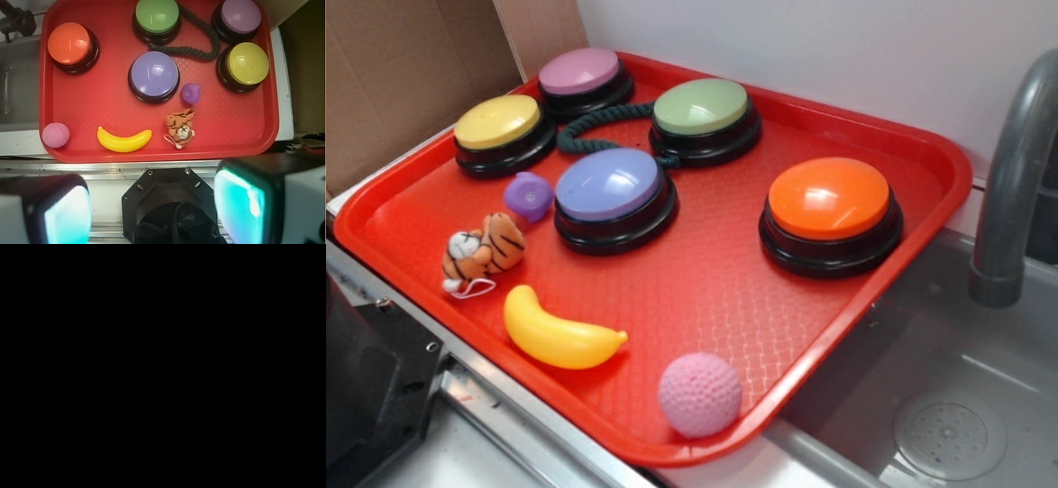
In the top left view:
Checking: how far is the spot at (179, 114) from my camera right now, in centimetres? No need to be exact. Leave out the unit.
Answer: 29
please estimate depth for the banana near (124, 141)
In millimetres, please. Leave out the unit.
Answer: 277
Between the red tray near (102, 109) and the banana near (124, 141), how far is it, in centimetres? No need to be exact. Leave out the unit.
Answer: 7
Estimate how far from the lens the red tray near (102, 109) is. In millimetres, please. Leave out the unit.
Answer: 299
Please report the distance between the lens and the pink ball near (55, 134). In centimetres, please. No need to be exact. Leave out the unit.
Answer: 27
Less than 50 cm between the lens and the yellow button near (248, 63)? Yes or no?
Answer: Yes
